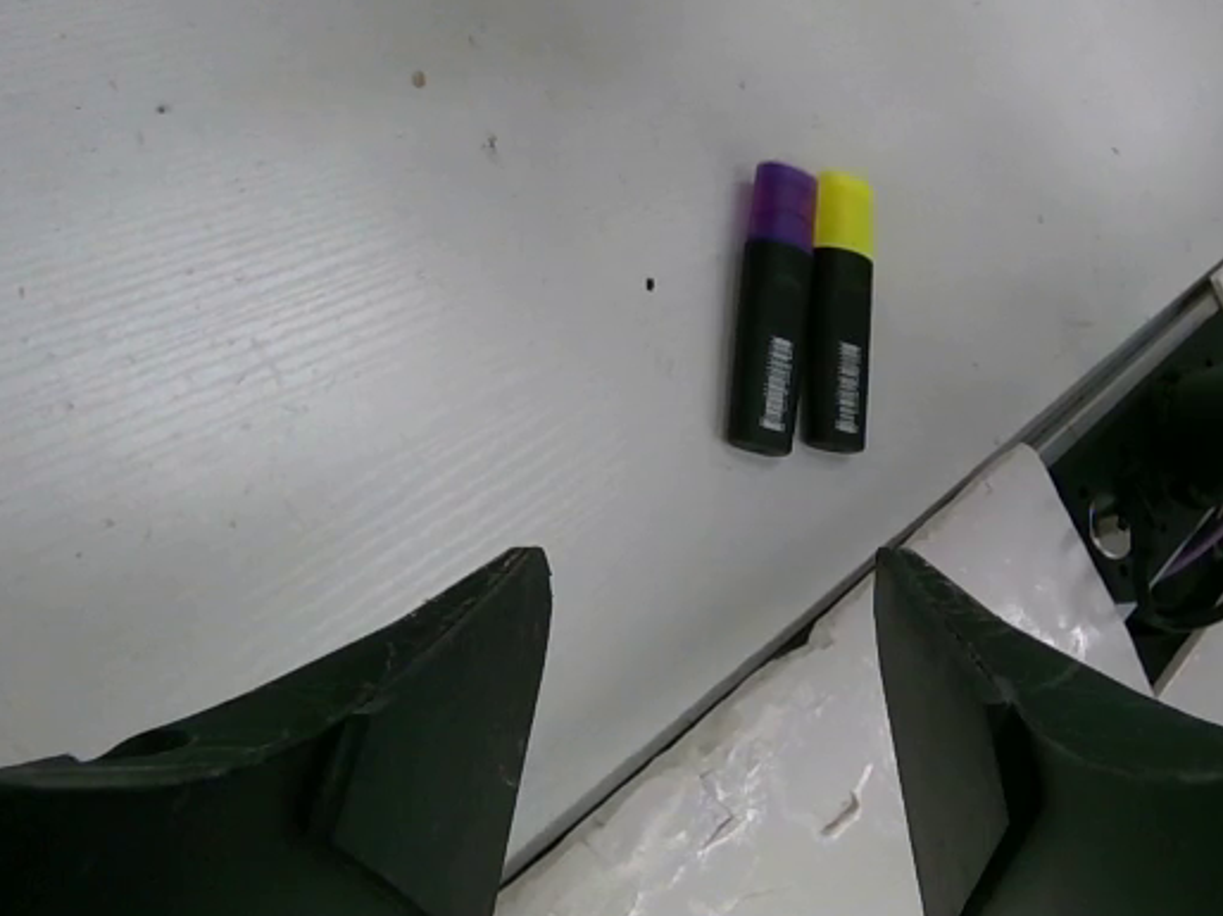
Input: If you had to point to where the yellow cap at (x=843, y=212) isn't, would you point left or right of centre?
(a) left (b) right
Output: (a) left
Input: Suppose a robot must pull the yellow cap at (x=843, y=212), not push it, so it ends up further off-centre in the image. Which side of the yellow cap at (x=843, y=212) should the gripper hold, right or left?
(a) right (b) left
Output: (a) right
